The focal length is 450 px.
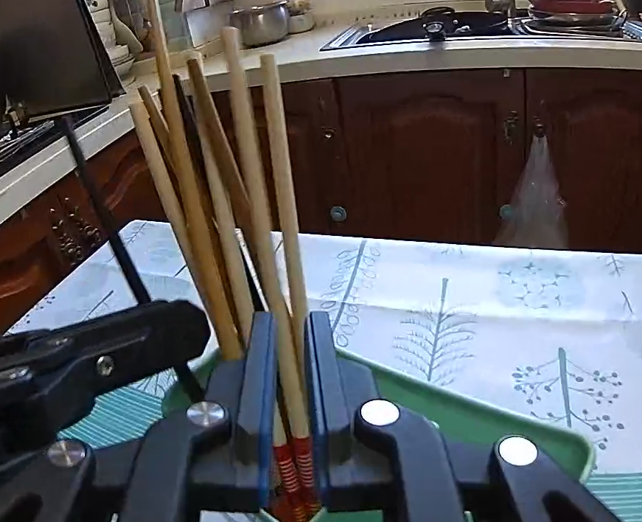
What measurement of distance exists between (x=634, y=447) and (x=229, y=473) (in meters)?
0.27

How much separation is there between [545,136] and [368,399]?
821mm

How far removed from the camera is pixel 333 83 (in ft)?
2.62

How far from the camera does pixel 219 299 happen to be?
130 millimetres

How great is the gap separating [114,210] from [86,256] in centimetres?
10.9

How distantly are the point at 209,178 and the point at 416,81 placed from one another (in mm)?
729

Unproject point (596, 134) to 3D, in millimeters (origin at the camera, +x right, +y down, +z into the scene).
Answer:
(528, -221, 718)

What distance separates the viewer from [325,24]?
1.21 meters

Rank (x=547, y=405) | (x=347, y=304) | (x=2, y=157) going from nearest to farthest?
(x=547, y=405) → (x=347, y=304) → (x=2, y=157)

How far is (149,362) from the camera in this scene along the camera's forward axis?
114mm

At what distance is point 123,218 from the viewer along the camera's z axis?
2.503 feet

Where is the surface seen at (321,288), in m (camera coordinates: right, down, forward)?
(0.001, 0.025, 0.404)

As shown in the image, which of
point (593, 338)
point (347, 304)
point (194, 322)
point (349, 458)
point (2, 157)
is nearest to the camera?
point (349, 458)

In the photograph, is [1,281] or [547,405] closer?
[547,405]

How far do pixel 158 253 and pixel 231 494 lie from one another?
1.513ft

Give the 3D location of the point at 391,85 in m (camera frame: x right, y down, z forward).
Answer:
(0.132, -0.318, 0.776)

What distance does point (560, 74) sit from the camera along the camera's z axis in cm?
67.7

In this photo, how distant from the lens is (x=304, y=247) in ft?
1.51

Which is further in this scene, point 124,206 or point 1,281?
point 124,206

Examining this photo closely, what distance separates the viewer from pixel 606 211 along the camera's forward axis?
79.6 cm

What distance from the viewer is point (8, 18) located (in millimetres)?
748

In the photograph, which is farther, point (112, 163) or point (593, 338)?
point (112, 163)

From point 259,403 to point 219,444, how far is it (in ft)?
0.04
